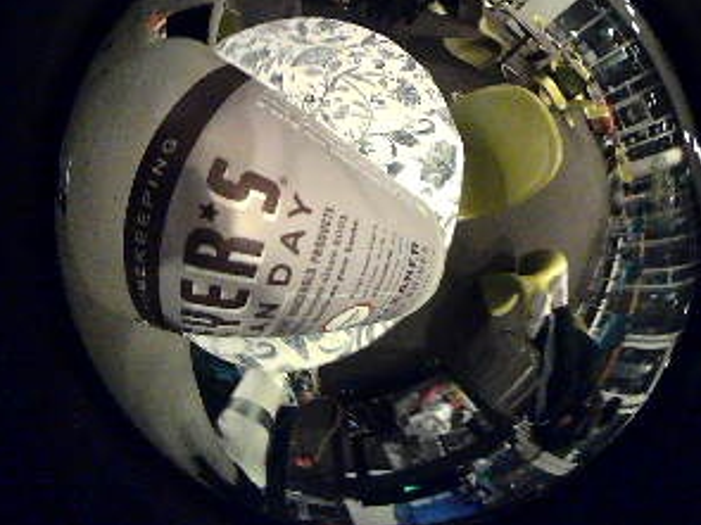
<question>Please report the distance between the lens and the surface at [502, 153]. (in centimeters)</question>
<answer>37.8 centimeters.</answer>
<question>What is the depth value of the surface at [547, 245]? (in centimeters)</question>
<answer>120.5 centimeters.</answer>
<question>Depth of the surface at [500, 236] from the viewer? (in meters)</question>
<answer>1.191 meters.</answer>
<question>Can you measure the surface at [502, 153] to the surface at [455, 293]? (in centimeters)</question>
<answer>110.5 centimeters.</answer>
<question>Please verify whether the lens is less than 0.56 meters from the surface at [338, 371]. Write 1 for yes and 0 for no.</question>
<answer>0</answer>
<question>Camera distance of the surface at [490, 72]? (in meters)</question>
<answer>0.775 meters.</answer>
